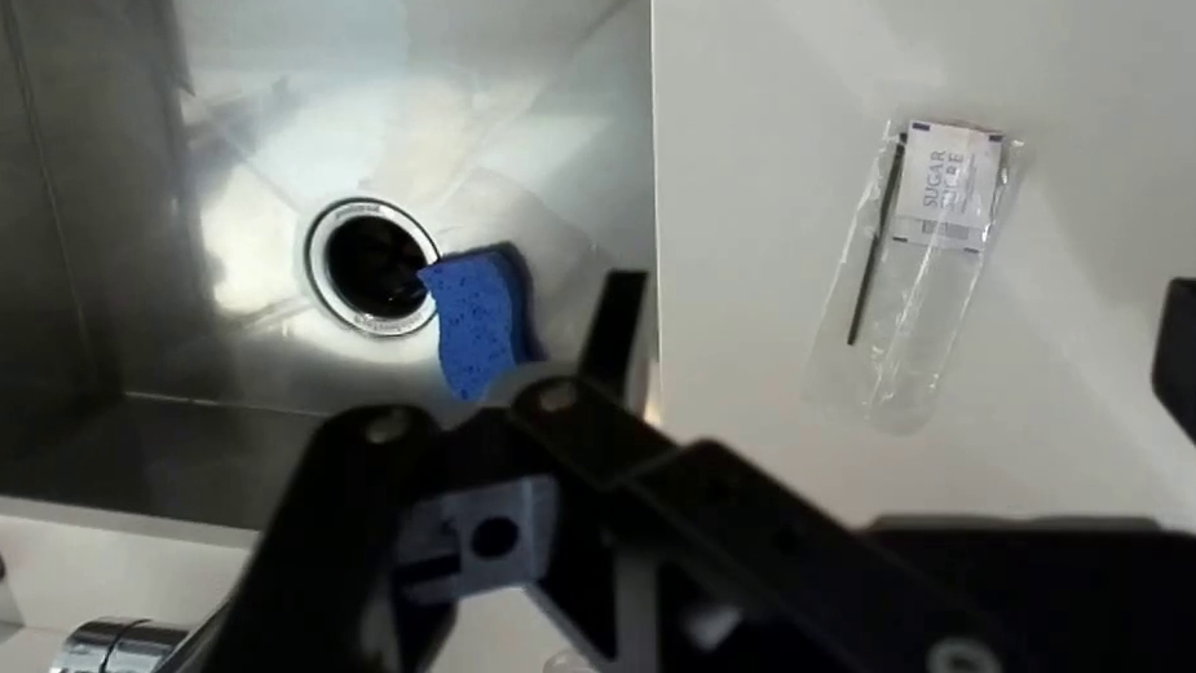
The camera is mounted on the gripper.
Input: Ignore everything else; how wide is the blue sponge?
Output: I'd put it at 7.1 cm.
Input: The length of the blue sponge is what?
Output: I make the blue sponge about 10.0 cm.
